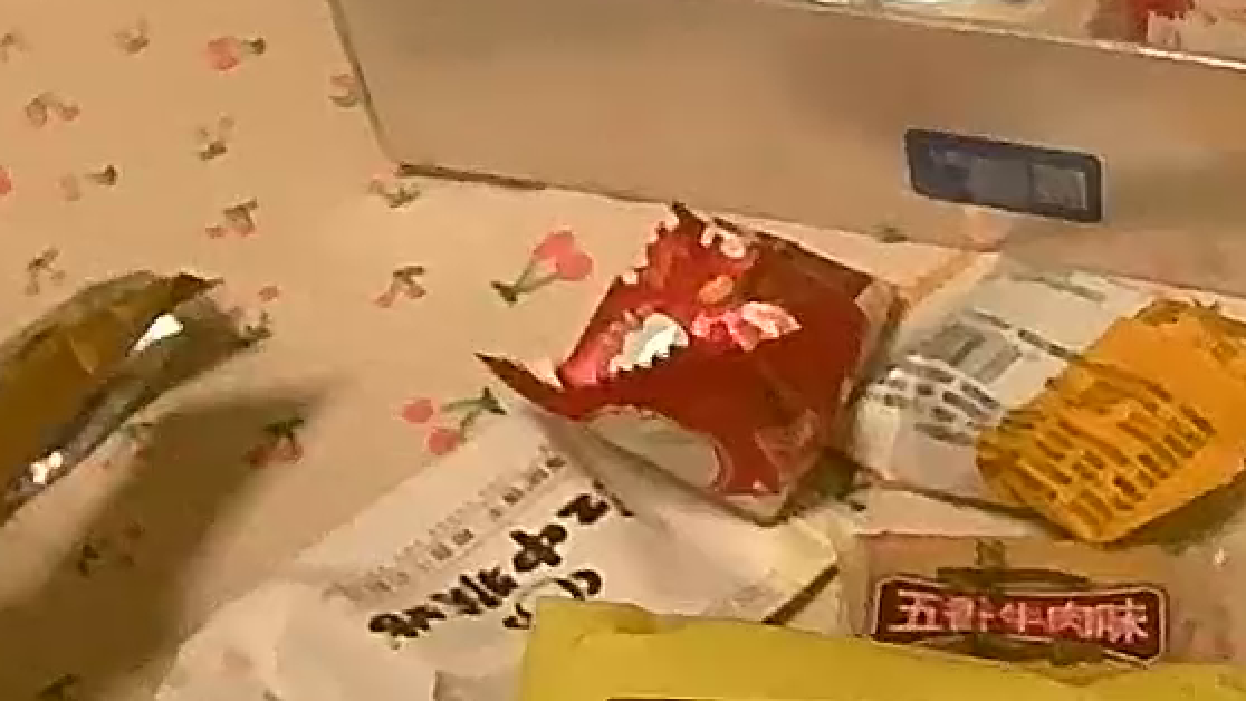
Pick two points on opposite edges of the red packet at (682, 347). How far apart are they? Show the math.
Physical size ≈ 3.4 cm
Edge pixels: (632, 457), (737, 230)
Apparent size = √((737 - 632)² + (457 - 230)²) = 250 px
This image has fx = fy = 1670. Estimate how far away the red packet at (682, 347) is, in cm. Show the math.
Distance from the camera = focal length · physical size / apparent size = 1670 · 3.4 / 250 = 22.7 cm
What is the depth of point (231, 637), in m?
0.22
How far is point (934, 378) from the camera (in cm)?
24.1
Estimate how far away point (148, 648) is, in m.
0.24
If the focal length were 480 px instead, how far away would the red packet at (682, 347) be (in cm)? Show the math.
Distance from the camera = focal length · physical size / apparent size = 480 · 3.4 / 250 = 6.5 cm
